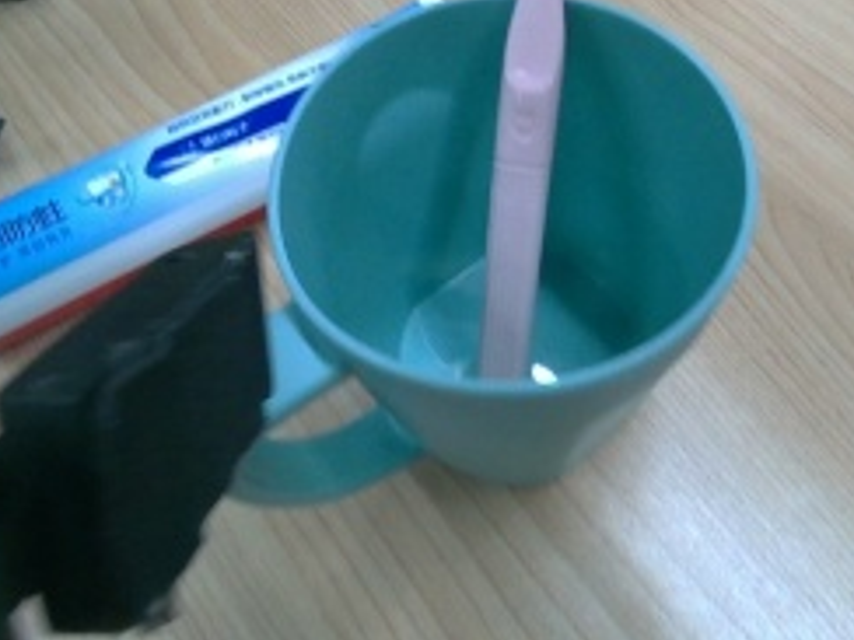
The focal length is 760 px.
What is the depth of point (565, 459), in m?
0.177
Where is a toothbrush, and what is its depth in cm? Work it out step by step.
Location: (533, 36)
Edges: (501, 87), (556, 93)
Size in the image = √((556 - 501)² + (93 - 87)²) = 55 px
Actual size ≈ 1.2 cm
Distance = focal length × actual size / size in the image = 760 × 1.2 / 55 = 16.6 cm
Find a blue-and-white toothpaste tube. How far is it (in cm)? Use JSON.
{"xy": [8, 271], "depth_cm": 20.7}
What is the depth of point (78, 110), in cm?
27.8
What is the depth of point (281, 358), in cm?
12.8
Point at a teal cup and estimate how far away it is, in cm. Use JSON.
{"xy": [379, 190], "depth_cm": 18.2}
